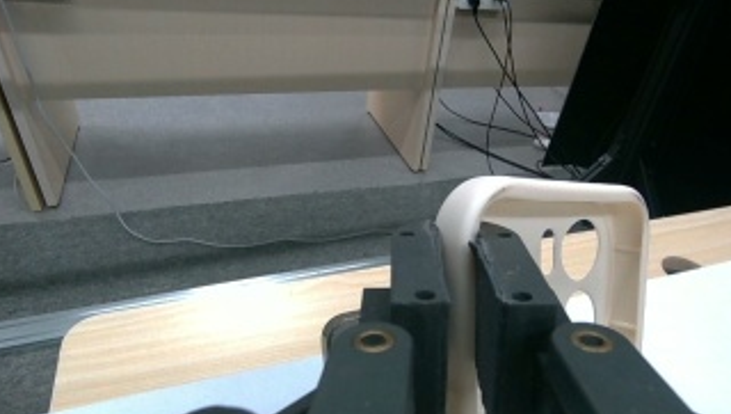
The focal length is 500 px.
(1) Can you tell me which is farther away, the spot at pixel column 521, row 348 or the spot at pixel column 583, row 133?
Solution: spot at pixel column 583, row 133
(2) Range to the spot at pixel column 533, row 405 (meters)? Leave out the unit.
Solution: 0.08
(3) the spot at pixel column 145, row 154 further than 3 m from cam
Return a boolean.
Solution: False
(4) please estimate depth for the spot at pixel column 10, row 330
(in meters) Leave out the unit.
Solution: 1.21
